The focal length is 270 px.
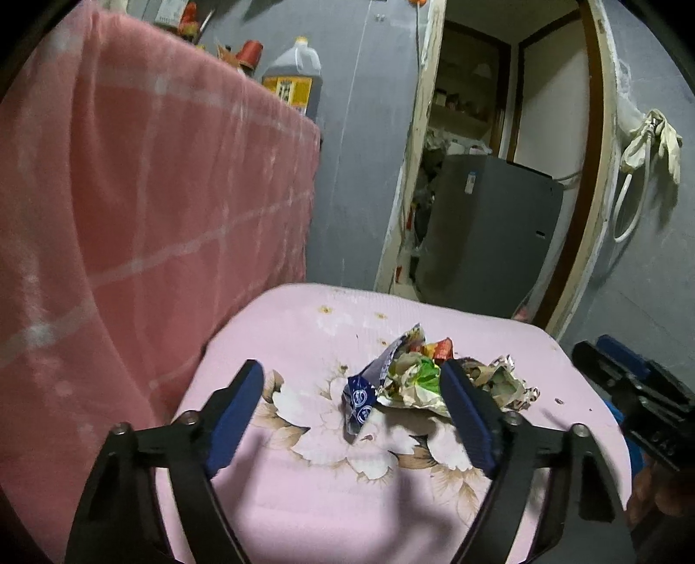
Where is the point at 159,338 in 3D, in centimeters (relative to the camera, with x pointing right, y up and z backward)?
(-14.0, -3.4, -15.9)

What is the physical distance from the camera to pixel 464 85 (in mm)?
1393

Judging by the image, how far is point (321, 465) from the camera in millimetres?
139

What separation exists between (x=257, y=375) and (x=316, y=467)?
0.081 meters

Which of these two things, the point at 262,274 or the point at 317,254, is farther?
the point at 317,254

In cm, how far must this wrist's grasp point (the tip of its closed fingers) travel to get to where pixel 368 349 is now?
13.1

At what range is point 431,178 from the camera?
145.0cm

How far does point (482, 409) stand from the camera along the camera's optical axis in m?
0.075

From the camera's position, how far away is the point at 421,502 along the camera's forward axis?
4.69 inches

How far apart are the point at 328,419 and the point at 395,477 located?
6.3cm

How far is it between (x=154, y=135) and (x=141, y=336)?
12.7 centimetres

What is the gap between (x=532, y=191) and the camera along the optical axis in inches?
36.03

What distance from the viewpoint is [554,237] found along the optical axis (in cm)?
100.2

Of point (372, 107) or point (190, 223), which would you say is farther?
point (372, 107)

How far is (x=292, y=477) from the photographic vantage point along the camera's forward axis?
5.00 inches

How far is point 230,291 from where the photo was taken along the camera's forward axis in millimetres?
269

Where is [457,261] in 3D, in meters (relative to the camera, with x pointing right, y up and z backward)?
(0.474, 0.134, -1.098)

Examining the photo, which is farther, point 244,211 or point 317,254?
point 317,254

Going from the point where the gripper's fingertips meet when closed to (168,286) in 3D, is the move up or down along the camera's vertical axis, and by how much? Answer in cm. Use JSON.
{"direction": "up", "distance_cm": 3.8}

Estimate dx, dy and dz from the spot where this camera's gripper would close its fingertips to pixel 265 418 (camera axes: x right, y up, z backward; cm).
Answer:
(-5.8, -5.2, -3.2)

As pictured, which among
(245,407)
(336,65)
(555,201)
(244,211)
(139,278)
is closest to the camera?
(245,407)

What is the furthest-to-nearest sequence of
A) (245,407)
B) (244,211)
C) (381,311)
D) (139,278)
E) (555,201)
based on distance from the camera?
(555,201) → (381,311) → (244,211) → (139,278) → (245,407)

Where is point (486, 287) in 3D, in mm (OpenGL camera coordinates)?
(639, 23, -1127)

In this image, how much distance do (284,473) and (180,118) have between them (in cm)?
22.0

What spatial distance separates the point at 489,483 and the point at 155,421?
242 mm

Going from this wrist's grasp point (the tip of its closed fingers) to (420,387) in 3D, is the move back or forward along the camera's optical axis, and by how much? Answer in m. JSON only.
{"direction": "forward", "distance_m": 0.029}

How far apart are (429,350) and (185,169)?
24.1cm
